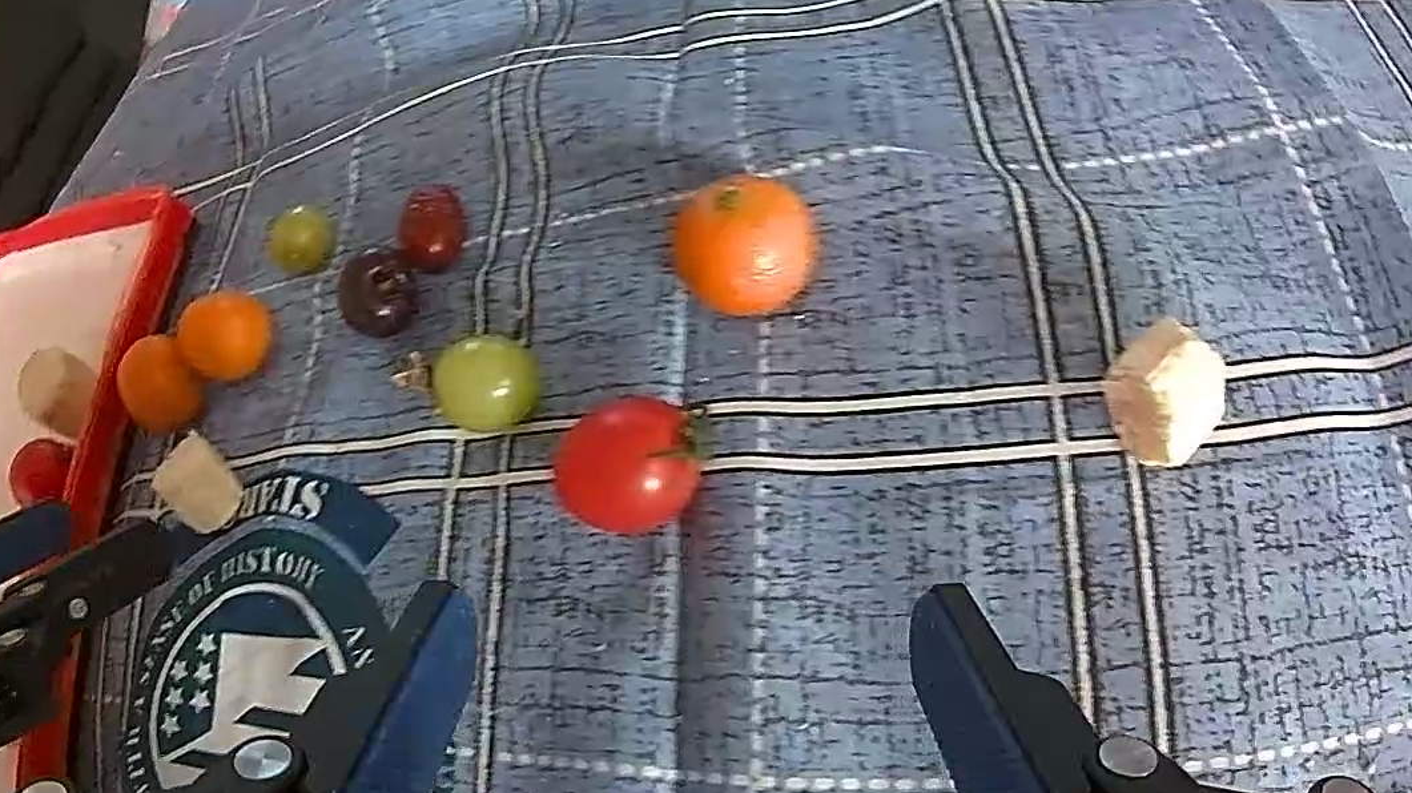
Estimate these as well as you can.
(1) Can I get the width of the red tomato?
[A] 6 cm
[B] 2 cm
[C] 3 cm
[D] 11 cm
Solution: [C] 3 cm
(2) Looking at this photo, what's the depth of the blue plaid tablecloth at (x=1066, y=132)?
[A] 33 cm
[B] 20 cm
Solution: [B] 20 cm
